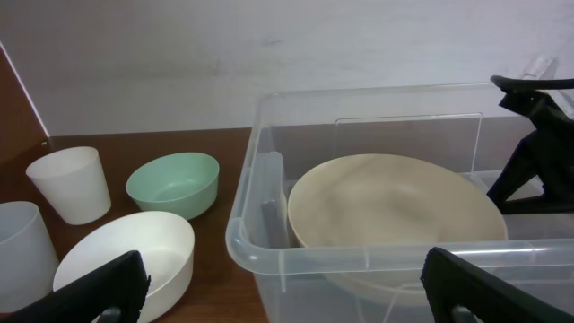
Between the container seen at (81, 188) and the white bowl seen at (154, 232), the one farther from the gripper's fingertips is the container.
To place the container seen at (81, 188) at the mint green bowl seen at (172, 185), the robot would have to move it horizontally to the right in the image.
